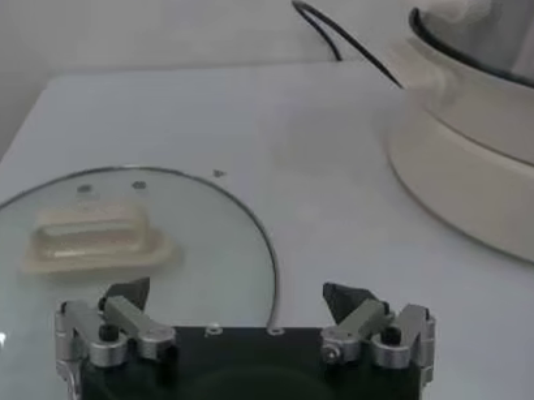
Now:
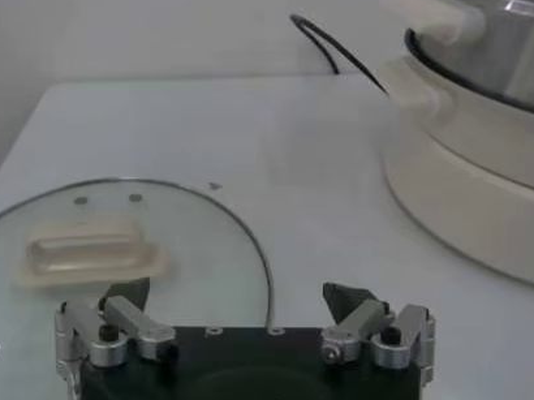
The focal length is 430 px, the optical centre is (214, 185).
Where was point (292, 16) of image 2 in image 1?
[293, 1]
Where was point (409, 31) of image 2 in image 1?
[414, 11]
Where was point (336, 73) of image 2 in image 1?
[339, 60]
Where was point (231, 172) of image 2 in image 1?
[234, 159]
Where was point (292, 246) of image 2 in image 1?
[297, 231]
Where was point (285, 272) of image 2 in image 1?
[291, 257]
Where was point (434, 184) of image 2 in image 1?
[440, 166]
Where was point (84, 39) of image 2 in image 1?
[84, 29]
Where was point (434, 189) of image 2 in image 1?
[440, 171]
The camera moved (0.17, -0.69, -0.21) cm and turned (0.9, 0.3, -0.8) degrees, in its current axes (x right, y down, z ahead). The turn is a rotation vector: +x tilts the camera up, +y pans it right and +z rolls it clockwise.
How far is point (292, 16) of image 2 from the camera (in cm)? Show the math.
In image 1: (293, 1)
Lens distortion: small
Without the rotation = (293, 1) rotated by (-0.9, -0.3, 0.8) degrees = (293, 10)
Parallax in y = 10 - 16 = -6 px, too small to triangulate
Depth by eye ≈ 59.8 cm
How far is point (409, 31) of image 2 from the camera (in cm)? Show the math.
In image 1: (414, 11)
Lens distortion: small
Without the rotation = (414, 11) rotated by (-0.9, -0.3, 0.8) degrees = (412, 22)
Parallax in y = 22 - 31 = -9 px, too small to triangulate
Depth by eye ≈ 37.9 cm
